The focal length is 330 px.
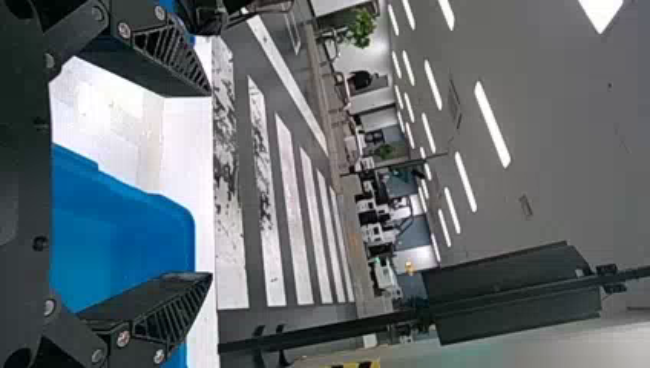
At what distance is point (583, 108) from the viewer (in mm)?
2712

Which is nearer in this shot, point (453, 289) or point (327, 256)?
point (453, 289)

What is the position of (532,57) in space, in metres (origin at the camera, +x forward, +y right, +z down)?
(3.314, 2.032, -1.257)

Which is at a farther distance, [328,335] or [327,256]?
[327,256]

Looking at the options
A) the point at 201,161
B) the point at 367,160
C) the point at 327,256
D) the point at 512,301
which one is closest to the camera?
the point at 201,161

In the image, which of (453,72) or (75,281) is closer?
(75,281)

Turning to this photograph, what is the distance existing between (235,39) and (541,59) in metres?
2.976

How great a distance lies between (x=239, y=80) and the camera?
314.2cm

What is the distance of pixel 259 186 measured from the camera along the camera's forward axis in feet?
9.908

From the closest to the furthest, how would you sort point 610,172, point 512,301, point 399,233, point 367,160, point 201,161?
point 201,161, point 512,301, point 610,172, point 367,160, point 399,233

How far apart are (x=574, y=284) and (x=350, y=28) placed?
833.3cm

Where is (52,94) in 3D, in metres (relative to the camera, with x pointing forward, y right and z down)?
(0.386, -0.325, -0.103)

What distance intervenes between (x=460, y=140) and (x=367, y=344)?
4360 millimetres

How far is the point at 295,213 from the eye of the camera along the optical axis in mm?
3903

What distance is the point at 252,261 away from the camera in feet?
8.243

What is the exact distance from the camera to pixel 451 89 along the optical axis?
20.529 feet

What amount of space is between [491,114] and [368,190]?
16.247ft

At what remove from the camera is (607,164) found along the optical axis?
2555 millimetres

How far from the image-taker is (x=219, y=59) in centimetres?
280.1

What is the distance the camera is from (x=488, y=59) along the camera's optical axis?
4.356 metres

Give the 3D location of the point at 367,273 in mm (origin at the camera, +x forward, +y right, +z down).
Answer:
(7711, 854, 2114)

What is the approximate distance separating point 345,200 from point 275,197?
438.2cm

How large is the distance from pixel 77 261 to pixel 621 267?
136.93 inches
